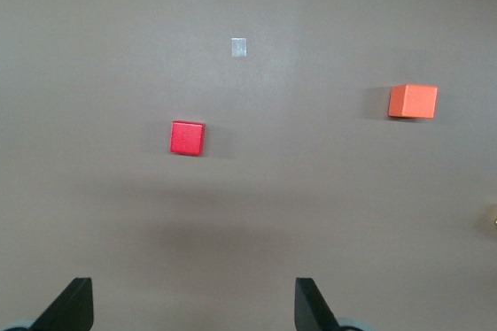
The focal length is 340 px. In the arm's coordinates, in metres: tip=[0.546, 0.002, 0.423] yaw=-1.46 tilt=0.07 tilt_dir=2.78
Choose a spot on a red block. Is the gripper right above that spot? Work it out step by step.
Red block: pixel (187, 134)
Going straight down, the gripper lands at: (218, 155)
Gap right in the image ~ -0.046 m
Gap up in the image ~ 0.040 m
Image right, in the arm's axes = (cos(yaw), sin(yaw)) = (cos(-1.46), sin(-1.46)) = (0.111, -0.994)
Image up, in the arm's axes = (-sin(yaw), cos(yaw)) = (0.994, 0.111)
Move = gap right * image right + gap up * image up = -0.046 * (0.111, -0.994) + 0.040 * (0.994, 0.111) = (0.035, 0.050) m
Goal = tip + move = (0.546, 0.002) + (0.035, 0.050) = (0.581, 0.052) m
Distance to move = sqrt(0.035**2 + 0.050**2) = 0.061 m
Lined up (within 0.02 m)? 0.061 >= 0.02, so no
